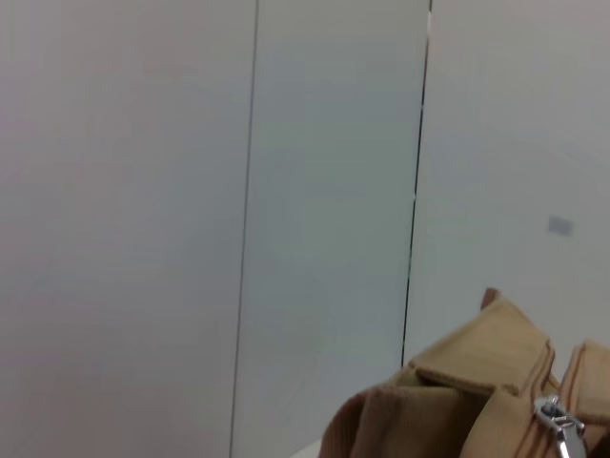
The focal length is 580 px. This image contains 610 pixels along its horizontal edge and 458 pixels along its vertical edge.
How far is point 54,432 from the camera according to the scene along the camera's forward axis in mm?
394

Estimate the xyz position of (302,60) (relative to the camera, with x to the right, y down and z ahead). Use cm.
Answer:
(0.4, -17.6, 59.8)

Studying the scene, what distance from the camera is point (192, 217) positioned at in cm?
48.2

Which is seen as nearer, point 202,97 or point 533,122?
point 202,97

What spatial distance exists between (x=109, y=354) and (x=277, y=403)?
0.233m

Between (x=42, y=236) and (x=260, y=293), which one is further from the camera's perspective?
(x=260, y=293)

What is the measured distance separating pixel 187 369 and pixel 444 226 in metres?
0.487

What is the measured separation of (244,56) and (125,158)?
16.3 centimetres

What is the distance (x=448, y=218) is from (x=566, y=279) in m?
0.174

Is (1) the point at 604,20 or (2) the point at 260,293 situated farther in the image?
(1) the point at 604,20

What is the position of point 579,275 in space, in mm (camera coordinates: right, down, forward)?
(363, 57, 759)

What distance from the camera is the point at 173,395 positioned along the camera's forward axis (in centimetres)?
48.1

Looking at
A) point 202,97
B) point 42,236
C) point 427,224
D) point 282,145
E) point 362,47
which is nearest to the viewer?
point 42,236

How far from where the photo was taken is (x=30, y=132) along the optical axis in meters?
0.365

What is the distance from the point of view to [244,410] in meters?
0.559

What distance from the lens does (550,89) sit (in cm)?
75.6

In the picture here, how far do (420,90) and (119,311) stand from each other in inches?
23.44

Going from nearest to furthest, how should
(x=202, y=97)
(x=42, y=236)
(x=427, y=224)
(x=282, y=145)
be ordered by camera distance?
1. (x=42, y=236)
2. (x=202, y=97)
3. (x=282, y=145)
4. (x=427, y=224)

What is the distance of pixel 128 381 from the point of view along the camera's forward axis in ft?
1.448

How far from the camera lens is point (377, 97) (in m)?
0.742

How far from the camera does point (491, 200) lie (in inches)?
31.94

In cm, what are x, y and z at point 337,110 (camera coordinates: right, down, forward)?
(4.5, -13.9, 66.4)

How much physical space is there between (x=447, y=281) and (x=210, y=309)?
45.0 centimetres
